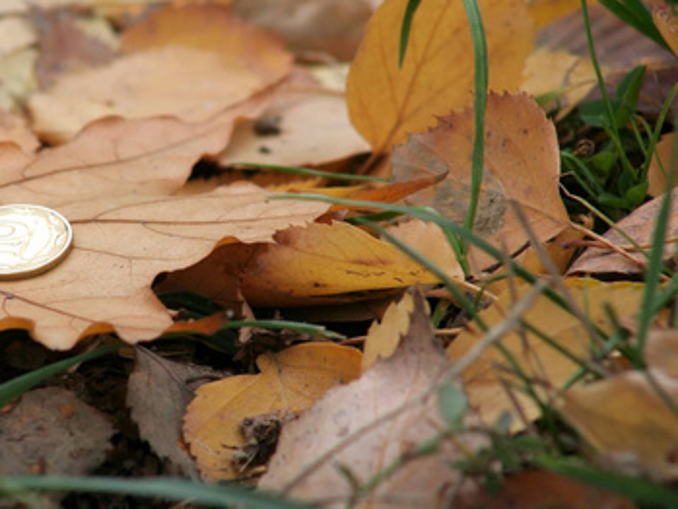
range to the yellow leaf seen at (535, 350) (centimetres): 20.6
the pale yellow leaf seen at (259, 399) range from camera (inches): 9.0
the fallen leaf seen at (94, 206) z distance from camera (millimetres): 253
